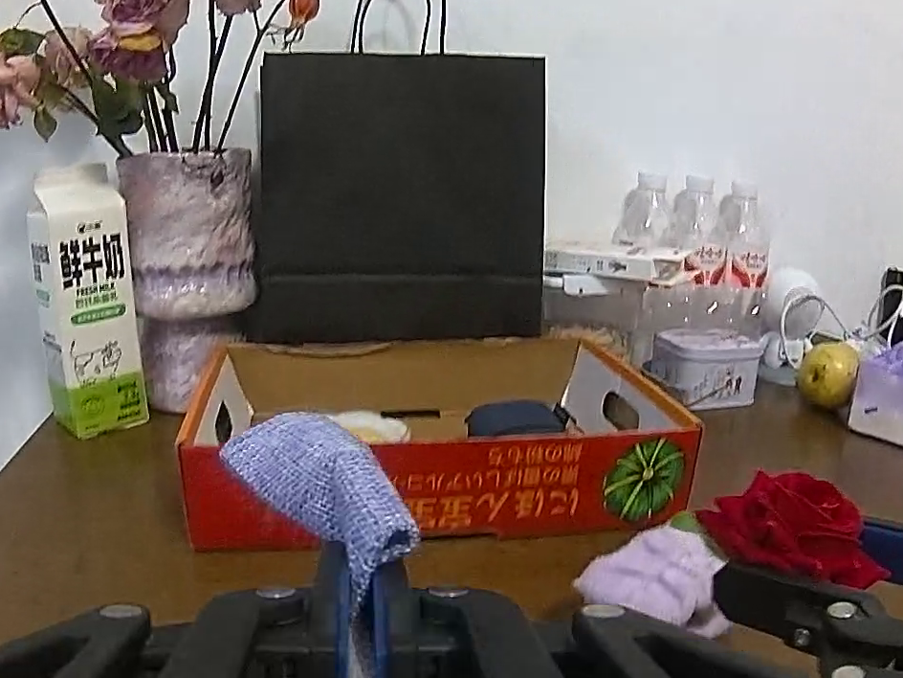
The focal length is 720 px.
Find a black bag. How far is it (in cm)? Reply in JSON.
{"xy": [400, 188], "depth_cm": 60.5}
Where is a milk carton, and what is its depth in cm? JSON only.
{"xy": [76, 222], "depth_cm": 54.4}
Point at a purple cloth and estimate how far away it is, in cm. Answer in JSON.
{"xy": [304, 464], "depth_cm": 16.7}
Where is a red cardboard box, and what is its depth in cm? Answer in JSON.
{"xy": [623, 473], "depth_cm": 42.4}
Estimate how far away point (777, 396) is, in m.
0.684
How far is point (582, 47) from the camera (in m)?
0.675
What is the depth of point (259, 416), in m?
0.628
